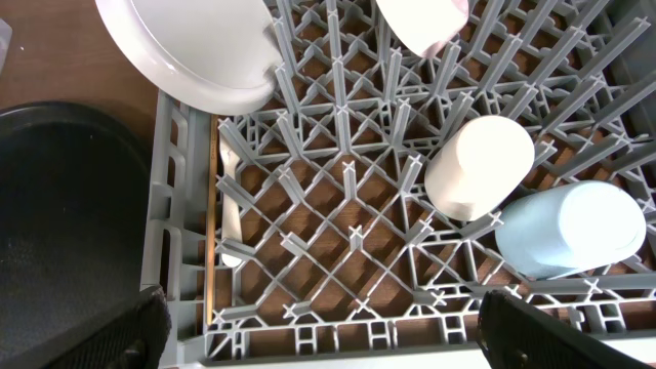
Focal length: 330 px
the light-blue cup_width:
61 millimeters
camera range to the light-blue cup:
227 millimeters
